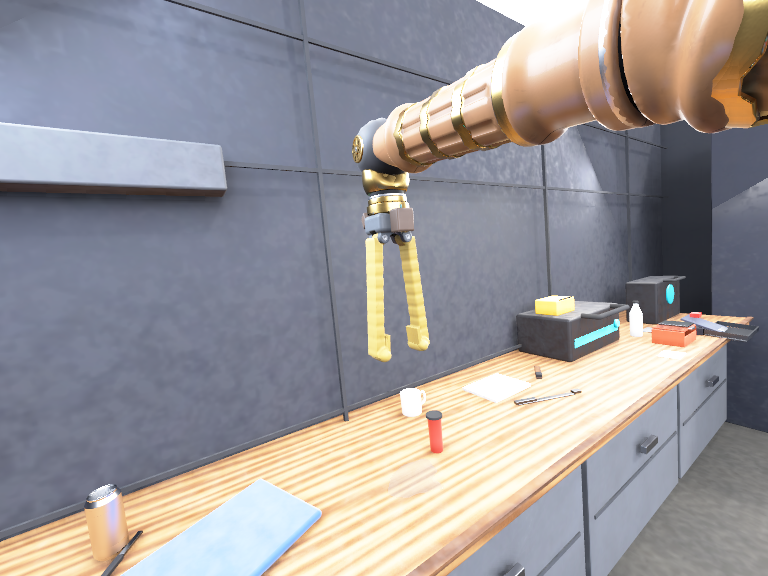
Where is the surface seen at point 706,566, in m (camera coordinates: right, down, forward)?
(1.516, 1.309, 1.485)

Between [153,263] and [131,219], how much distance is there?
5.84 inches

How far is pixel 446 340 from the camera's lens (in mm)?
1748

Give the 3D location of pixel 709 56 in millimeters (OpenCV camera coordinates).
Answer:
(146, -104, 142)

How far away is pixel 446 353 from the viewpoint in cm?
175.1

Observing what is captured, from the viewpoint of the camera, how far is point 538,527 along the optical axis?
1.068 metres

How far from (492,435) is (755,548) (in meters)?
1.653

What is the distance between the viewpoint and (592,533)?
1277mm

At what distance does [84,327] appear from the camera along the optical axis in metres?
0.950

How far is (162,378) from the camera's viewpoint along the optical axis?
3.468ft

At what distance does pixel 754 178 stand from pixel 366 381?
3.134 metres

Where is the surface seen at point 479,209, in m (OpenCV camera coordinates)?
(0.564, -0.464, 1.868)

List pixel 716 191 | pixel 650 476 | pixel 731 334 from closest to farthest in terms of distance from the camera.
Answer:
pixel 650 476 → pixel 731 334 → pixel 716 191

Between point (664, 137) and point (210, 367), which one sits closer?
point (210, 367)

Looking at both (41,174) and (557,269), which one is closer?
(41,174)

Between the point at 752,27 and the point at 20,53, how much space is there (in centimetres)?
146.8

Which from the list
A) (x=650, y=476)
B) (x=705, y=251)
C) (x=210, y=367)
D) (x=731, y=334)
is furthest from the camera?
(x=705, y=251)

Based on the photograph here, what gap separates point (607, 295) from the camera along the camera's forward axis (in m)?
2.769

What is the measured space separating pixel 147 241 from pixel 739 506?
10.492 ft

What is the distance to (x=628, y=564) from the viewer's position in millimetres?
1528

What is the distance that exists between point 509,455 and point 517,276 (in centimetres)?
130.6

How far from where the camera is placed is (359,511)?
0.856 meters

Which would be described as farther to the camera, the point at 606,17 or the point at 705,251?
the point at 705,251
